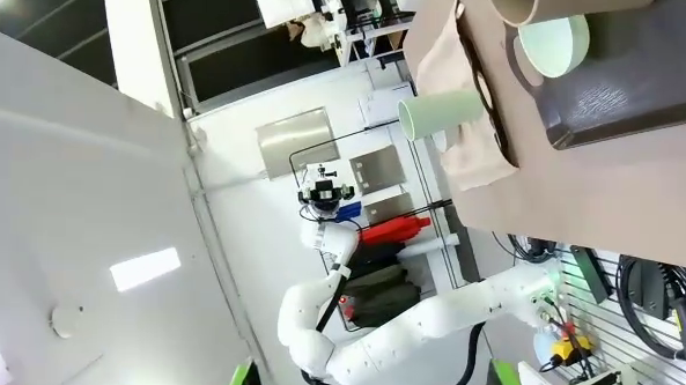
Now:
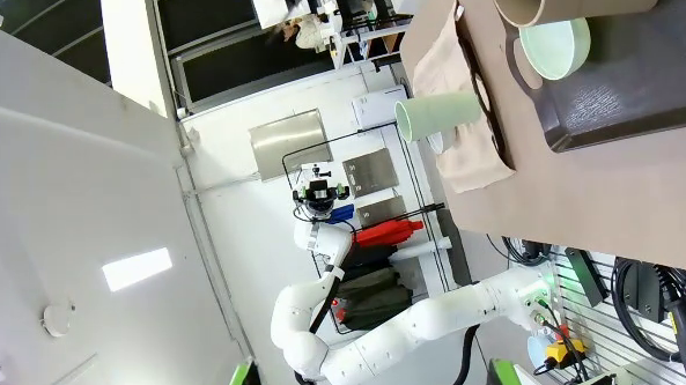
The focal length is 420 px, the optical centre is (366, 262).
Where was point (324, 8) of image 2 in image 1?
[328, 7]
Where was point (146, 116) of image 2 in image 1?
[152, 116]
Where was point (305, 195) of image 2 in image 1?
[311, 196]
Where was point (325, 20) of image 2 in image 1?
[330, 18]
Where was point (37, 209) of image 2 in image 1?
[44, 211]
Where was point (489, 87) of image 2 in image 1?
[491, 84]
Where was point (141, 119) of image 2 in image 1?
[148, 120]
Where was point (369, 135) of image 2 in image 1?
[376, 133]
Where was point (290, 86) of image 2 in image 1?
[296, 84]
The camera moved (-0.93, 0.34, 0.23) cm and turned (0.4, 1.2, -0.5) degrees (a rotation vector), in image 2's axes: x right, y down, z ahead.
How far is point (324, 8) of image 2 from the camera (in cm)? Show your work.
Match in image 1: (328, 7)
Lens distortion: too large to triangulate
Depth ≈ 279.8 cm
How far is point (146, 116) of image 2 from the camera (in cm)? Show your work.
Match in image 1: (152, 116)
Lens distortion: too large to triangulate
Depth ≈ 353.0 cm
